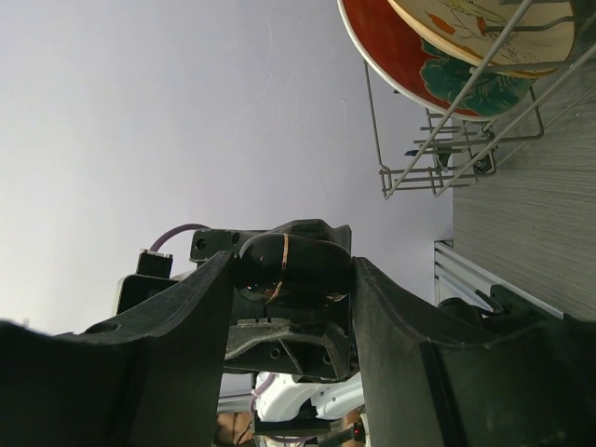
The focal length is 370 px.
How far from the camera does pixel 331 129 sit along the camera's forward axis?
0.676 meters

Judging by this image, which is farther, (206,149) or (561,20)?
(206,149)

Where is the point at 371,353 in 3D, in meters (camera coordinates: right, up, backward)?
(0.022, -0.040, -0.112)

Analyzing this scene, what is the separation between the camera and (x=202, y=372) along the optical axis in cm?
10.1

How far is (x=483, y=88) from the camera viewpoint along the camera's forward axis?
34.0 centimetres

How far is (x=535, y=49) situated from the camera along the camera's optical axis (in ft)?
0.963

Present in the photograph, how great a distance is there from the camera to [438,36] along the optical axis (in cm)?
24.6

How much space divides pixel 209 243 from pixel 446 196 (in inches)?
23.72

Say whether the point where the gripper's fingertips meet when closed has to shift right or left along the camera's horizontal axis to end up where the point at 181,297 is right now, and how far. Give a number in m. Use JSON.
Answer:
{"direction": "left", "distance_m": 0.029}

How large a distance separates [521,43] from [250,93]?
45.8cm

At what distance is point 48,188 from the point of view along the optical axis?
26.17 inches

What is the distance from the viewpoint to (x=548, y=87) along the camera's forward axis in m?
0.385

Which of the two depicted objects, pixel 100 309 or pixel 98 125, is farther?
pixel 100 309

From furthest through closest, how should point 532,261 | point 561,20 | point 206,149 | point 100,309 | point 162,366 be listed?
1. point 100,309
2. point 206,149
3. point 532,261
4. point 561,20
5. point 162,366

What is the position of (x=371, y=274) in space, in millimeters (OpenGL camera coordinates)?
(24, -17, -121)

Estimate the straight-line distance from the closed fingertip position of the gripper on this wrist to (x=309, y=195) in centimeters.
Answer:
55.4

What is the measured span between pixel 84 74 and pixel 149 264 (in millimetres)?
549

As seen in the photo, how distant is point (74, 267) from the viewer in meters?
0.698

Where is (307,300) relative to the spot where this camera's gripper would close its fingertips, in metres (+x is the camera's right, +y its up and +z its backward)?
(0.006, -0.014, -0.002)

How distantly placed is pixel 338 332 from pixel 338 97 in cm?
55.7

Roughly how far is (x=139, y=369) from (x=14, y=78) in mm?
781

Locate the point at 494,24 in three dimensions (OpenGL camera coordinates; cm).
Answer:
(16.4, 16.6, -30.2)

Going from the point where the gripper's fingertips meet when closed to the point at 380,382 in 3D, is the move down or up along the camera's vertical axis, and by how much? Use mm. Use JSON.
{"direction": "down", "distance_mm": 26}

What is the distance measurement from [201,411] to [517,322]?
439mm

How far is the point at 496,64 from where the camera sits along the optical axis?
251mm

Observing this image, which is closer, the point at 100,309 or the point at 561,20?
the point at 561,20

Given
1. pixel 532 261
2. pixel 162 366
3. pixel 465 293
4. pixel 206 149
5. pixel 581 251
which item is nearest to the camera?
pixel 162 366
